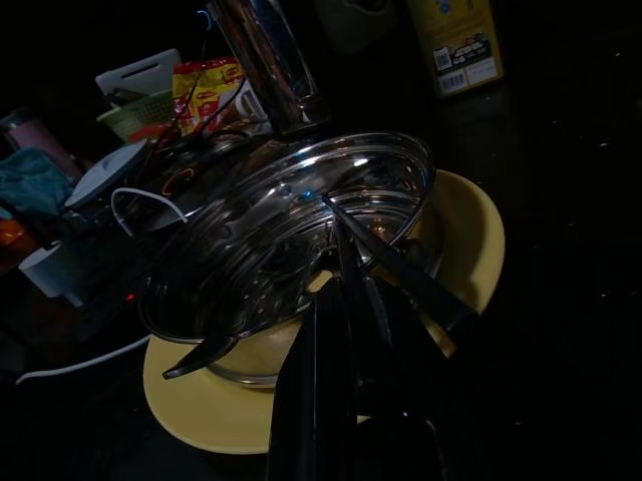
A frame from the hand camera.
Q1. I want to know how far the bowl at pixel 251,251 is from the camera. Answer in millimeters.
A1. About 249 mm.

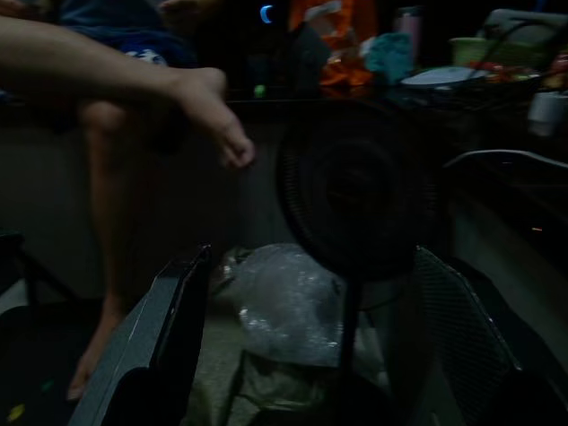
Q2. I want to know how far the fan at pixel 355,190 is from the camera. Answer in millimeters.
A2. About 652 mm.

